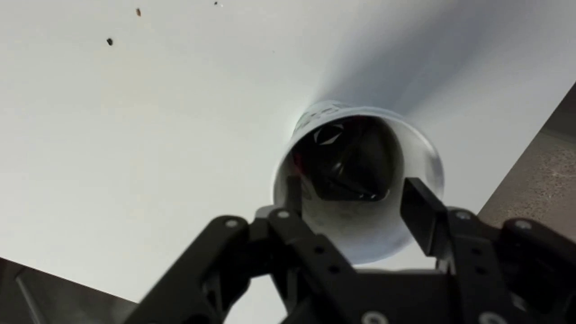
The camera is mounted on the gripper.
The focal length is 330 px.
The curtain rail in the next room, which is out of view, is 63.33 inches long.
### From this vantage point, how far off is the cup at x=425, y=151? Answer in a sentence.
The image puts the cup at x=425, y=151 at a depth of 16.6 centimetres.

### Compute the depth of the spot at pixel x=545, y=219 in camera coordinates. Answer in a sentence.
The camera sees the spot at pixel x=545, y=219 at a depth of 121.9 centimetres.

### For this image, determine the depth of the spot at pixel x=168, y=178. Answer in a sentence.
Measured from the camera, the spot at pixel x=168, y=178 is 28.7 centimetres away.

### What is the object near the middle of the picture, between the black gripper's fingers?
A white cup

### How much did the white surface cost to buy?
The photo can't tell

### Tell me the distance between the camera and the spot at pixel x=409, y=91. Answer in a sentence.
The scene depth at the spot at pixel x=409, y=91 is 26.5 centimetres.

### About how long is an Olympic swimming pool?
50 metres

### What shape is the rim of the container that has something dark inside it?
Round

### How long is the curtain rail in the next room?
The curtain rail in the next room is 63.33 inches long.

